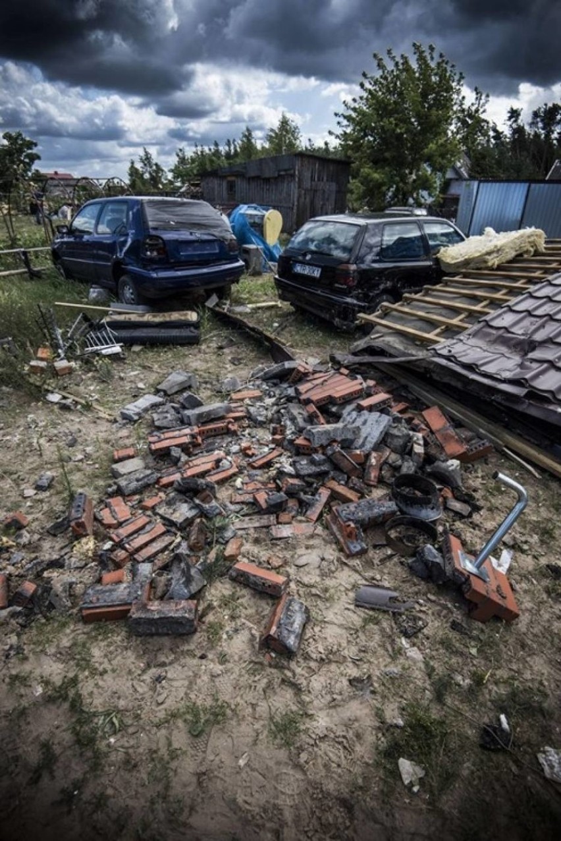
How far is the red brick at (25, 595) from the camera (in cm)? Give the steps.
Endpoints: (30, 581), (17, 606)
Physical size ≈ 17.2 cm
Size in pixels = √((30 - 17)² + (606 - 581)²) = 28 px
Focal length ≈ 400 px
Distance = focal length × physical size / size in pixels = 400 × 17.2 / 28 = 245.7 cm
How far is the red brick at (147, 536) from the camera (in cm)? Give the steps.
Endpoints: (126, 551), (164, 525)
Physical size ≈ 32.2 cm
Size in pixels = √((164 - 126)² + (551 - 525)²) = 46 px
Distance = focal length × physical size / size in pixels = 400 × 32.2 / 46 = 280.0 cm
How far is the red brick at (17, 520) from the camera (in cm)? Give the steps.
Endpoints: (4, 520), (28, 520)
Physical size ≈ 18.7 cm
Size in pixels = 28 - 4 = 24 px
Distance = focal length × physical size / size in pixels = 400 × 18.7 / 24 = 311.7 cm
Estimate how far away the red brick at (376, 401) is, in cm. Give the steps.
Endpoints: (358, 408), (391, 396)
Physical size ≈ 36.6 cm
Size in pixels = √((391 - 358)² + (408 - 396)²) = 35 px
Distance = focal length × physical size / size in pixels = 400 × 36.6 / 35 = 418.3 cm
